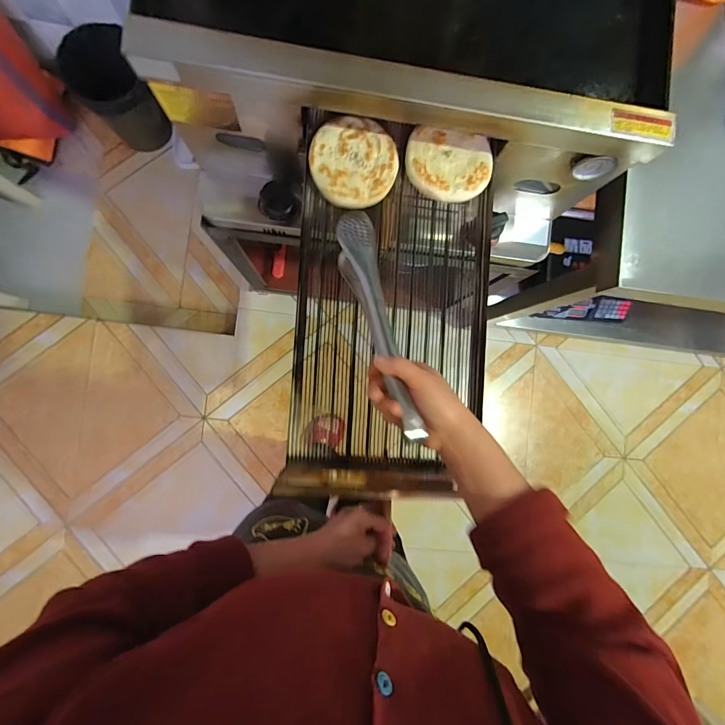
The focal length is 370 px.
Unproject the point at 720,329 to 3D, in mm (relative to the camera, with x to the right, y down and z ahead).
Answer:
(1322, -121, 1367)

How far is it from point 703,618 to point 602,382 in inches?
38.49

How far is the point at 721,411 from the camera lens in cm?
140.3

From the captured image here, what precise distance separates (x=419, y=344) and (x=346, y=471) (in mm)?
207

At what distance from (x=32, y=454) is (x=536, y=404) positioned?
1681 millimetres

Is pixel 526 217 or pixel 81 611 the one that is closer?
pixel 81 611

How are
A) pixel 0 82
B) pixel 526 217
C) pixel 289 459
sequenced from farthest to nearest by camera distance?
pixel 0 82
pixel 526 217
pixel 289 459

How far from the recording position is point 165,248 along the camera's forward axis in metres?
1.365

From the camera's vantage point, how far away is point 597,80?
1.576ft

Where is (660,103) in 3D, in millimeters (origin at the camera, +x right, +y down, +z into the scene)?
(377, -328, 469)

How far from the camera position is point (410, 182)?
1.744 feet

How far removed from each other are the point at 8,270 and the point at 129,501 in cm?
89.5

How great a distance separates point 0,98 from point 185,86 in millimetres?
1141

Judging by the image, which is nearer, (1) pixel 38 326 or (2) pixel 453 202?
(2) pixel 453 202

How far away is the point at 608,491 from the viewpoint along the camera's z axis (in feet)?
4.588

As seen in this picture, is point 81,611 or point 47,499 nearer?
point 81,611

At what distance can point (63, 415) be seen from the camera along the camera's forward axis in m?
1.178

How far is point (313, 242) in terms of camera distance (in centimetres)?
52.9

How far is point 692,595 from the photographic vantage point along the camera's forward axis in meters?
1.391

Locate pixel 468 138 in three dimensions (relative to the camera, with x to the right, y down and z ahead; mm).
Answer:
(148, -313, 519)

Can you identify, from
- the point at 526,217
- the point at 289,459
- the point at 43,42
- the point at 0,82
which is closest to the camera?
the point at 289,459

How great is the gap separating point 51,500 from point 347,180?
4.354ft

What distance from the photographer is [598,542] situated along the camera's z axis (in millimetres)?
1428
